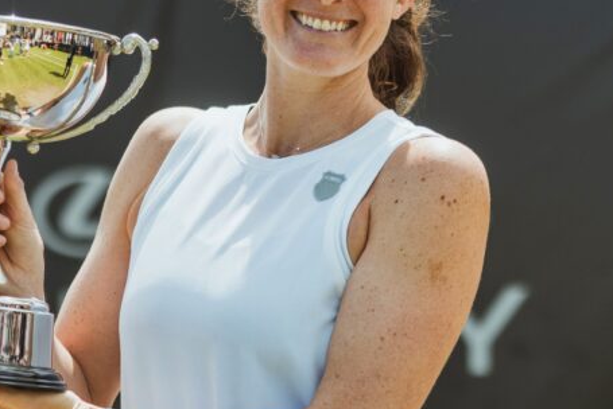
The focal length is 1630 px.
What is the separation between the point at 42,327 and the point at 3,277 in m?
0.13

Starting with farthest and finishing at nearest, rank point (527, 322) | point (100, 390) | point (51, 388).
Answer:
point (527, 322), point (100, 390), point (51, 388)

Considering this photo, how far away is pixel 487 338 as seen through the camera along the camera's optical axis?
13.7 feet

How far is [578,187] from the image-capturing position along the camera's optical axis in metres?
4.17

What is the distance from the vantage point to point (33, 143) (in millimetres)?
2239

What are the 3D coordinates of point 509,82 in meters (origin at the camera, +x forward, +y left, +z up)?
(4.17, -0.52, 0.31)

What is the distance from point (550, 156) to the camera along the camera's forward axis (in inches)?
164

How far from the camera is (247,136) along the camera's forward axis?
87.5 inches

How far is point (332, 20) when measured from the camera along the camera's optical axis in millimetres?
2092

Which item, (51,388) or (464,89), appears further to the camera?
(464,89)

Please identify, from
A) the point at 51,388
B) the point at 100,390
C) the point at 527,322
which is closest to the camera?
the point at 51,388

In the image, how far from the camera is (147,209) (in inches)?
85.8

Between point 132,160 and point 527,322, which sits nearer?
point 132,160

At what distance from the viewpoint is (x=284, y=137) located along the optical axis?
2174 millimetres

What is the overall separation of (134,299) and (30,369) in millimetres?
176

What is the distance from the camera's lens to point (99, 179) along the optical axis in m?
4.14

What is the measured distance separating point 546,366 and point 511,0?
3.06ft

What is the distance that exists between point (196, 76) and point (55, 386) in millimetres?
2273

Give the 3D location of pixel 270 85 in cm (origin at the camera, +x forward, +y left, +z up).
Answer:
(221, 5, 16)

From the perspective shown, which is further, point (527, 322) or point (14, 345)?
point (527, 322)

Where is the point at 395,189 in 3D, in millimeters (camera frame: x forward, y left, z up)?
(1998, -108, 19)

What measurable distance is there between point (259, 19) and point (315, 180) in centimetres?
26

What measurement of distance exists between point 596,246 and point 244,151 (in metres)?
2.16
